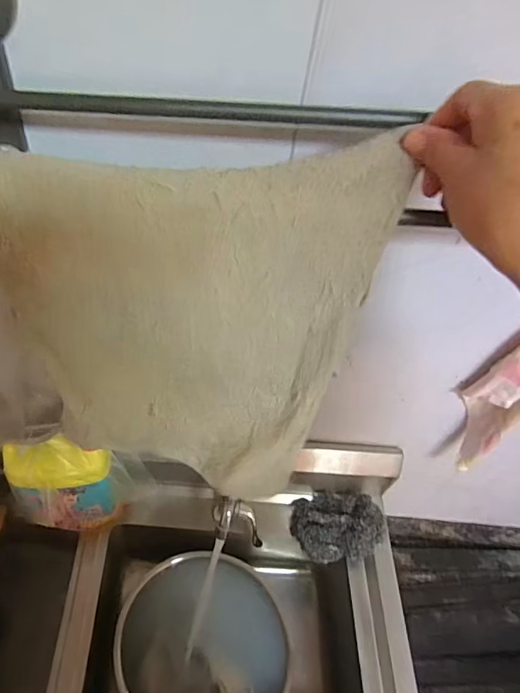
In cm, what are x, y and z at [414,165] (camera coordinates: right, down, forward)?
(10.1, -12.1, 34.9)

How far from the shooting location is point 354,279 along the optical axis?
0.37 m

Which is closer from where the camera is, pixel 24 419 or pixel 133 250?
pixel 133 250

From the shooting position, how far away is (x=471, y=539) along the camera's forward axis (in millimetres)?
1019

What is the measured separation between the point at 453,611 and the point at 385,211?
90.0 centimetres

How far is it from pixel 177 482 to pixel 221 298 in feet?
1.66

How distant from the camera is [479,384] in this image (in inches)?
25.31

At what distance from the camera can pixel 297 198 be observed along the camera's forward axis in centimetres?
33.2

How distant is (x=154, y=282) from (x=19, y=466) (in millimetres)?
396

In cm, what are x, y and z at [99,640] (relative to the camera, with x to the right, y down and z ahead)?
(-27.8, 50.8, 71.4)

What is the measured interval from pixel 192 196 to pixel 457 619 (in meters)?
0.97

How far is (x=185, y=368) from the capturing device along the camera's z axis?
0.40 meters

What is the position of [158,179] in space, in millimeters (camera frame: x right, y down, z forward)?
(-72, -112, 317)

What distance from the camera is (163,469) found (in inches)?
30.07

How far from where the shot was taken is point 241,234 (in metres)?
0.34

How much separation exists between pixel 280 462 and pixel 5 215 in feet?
1.14

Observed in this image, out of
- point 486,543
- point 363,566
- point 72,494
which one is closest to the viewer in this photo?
point 72,494

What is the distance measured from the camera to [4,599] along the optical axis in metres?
0.72

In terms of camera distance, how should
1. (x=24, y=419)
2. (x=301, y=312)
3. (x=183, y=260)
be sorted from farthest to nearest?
(x=24, y=419) > (x=301, y=312) > (x=183, y=260)

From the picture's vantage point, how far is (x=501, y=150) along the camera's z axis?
0.946 feet

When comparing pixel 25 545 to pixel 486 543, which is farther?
pixel 486 543

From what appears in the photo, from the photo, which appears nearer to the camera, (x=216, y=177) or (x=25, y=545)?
(x=216, y=177)

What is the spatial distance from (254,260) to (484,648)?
0.92 m
